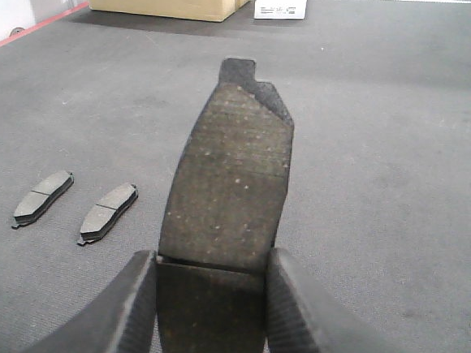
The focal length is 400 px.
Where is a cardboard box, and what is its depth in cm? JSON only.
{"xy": [193, 8], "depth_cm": 114.4}
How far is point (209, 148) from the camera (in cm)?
12.2
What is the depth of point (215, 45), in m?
1.002
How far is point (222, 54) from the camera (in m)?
0.941
